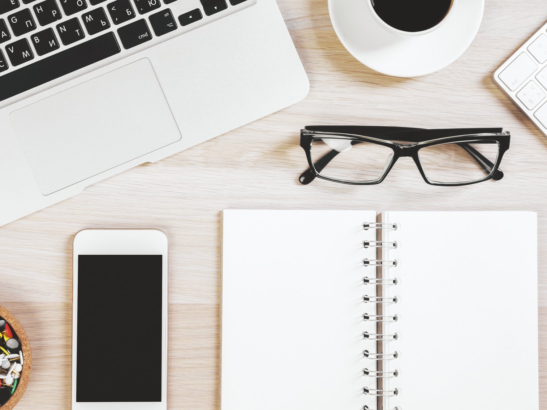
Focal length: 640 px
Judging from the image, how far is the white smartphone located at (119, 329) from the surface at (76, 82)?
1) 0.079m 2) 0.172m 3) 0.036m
2
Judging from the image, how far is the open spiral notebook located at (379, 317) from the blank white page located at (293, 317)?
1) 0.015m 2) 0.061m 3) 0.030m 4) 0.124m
2
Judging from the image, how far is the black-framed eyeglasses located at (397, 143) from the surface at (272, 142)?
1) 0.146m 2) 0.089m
2
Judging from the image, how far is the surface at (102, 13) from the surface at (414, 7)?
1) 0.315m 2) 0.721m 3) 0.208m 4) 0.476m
3
